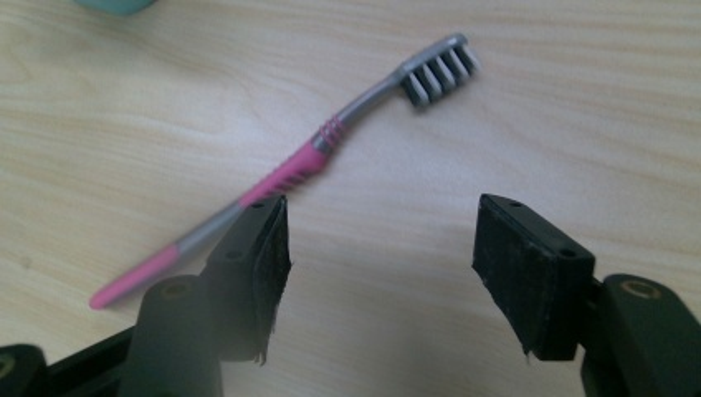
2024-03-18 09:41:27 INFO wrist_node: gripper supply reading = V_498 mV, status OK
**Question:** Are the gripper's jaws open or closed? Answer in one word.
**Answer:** Open

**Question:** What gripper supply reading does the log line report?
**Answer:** V_498 mV

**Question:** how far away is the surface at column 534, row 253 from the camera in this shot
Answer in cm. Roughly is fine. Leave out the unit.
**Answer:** 7

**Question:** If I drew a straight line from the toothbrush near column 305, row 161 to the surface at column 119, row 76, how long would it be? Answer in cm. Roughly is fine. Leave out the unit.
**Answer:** 11

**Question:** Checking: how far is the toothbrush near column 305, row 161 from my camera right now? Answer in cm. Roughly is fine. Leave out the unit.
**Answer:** 14

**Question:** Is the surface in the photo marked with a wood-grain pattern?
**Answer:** Yes, it is.

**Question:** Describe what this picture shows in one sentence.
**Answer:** A pink and grey toothbrush lies on a light wood-grain surface, with the two black jaws of a gripper in the foreground and part of a teal object at the top edge.

